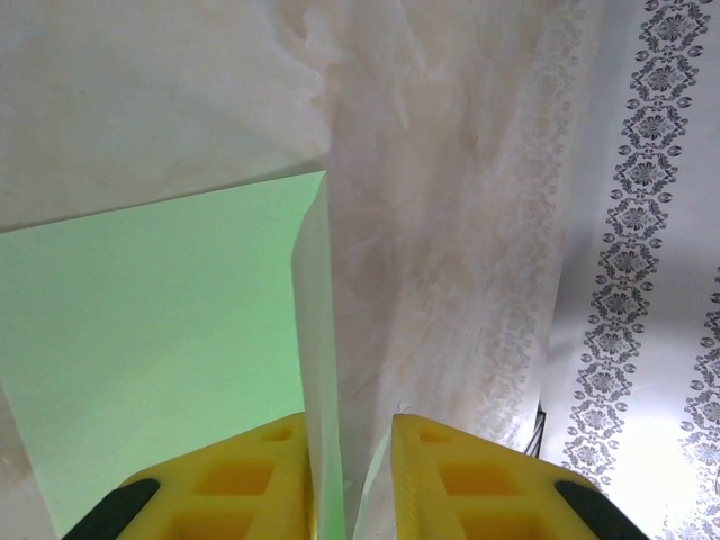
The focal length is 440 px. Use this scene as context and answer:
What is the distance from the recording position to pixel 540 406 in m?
0.687

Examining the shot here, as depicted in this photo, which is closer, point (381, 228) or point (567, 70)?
point (381, 228)

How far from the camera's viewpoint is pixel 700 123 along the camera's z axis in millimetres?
544

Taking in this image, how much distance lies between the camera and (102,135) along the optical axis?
8.9cm

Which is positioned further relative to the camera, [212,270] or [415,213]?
[415,213]

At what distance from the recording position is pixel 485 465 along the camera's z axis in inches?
2.81

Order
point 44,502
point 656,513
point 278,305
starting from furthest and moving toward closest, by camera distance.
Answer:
1. point 656,513
2. point 278,305
3. point 44,502

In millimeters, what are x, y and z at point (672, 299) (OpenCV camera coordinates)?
(423, 34, 579)

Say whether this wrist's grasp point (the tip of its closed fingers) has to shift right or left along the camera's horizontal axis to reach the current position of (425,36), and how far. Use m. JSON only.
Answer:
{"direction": "right", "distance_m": 0.031}

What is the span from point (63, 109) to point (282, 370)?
9.6cm

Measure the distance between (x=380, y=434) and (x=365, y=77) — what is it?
0.163 m

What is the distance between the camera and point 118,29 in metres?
0.088

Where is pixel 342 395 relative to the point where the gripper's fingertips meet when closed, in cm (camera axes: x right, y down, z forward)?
(-0.5, 1.6, 9.0)

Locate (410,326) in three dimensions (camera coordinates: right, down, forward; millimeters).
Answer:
(29, 27, 227)

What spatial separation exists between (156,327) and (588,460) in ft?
2.402

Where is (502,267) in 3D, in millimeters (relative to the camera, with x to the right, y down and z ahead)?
(118, -5, 350)

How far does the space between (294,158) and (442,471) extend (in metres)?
0.100

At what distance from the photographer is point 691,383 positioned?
0.576 metres

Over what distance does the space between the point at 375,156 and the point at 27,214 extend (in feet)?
0.395

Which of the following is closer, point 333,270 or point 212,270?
point 212,270

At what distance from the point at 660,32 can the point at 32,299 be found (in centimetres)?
72.5

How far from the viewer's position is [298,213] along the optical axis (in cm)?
14.1

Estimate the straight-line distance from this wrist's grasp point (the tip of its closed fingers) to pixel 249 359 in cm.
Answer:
5.2

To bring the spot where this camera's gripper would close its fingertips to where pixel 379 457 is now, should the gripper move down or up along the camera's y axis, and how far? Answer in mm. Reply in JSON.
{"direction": "down", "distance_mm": 59}

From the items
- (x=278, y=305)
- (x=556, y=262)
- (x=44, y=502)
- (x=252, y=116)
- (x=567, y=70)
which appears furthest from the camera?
(x=556, y=262)

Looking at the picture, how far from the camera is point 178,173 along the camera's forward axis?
10.5 centimetres

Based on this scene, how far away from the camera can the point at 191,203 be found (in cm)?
10.9
